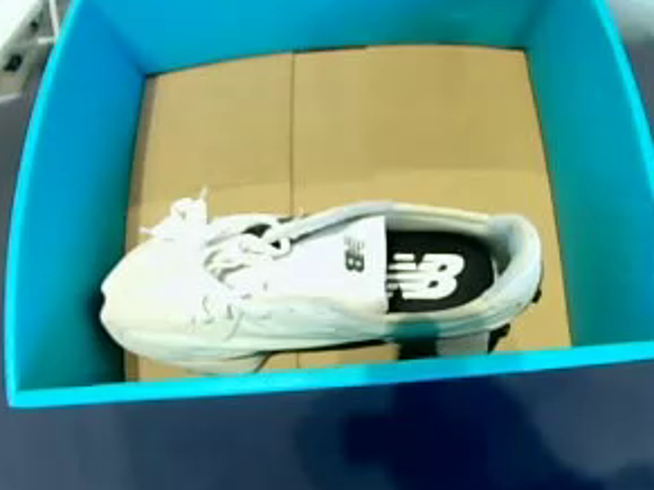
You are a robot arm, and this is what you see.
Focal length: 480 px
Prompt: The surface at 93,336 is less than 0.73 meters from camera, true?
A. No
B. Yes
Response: B

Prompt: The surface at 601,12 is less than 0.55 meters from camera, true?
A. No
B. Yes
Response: B

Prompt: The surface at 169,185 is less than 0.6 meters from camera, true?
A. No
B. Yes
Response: B

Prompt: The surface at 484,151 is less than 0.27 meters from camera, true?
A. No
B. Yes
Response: A

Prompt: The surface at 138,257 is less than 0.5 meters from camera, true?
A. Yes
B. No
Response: A

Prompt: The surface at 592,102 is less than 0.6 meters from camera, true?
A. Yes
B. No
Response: A

